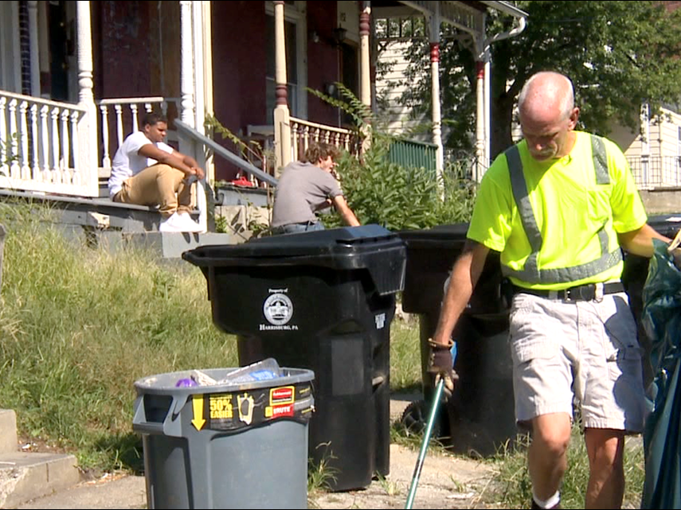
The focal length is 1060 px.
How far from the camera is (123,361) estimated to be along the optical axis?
623 cm

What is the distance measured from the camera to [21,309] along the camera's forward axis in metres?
6.63

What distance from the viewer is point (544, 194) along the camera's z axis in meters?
4.02

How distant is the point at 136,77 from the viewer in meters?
13.1

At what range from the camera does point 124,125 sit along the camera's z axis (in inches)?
523

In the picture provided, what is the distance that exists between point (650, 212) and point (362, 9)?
1414 centimetres

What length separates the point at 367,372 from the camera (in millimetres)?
4850

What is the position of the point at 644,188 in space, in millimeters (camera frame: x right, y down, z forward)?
(8656, -1904, 29746)

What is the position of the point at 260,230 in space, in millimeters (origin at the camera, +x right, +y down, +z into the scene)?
(-847, -263, 11271)

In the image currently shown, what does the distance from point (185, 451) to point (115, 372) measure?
245 cm

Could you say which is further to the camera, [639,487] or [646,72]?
[646,72]

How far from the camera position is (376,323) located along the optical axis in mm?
4880

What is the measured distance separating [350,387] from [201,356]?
209 centimetres

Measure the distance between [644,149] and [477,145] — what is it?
17411 mm

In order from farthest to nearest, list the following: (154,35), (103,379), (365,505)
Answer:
(154,35)
(103,379)
(365,505)

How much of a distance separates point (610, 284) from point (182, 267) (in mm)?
5492

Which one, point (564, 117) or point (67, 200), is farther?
point (67, 200)

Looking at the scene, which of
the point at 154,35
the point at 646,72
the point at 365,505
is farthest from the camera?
the point at 646,72

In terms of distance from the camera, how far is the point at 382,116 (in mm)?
23731

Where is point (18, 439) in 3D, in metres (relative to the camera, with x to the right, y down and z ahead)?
(-1.69, 0.97, 5.62)

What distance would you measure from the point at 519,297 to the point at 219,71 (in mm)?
10788

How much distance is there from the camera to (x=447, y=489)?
16.5 ft
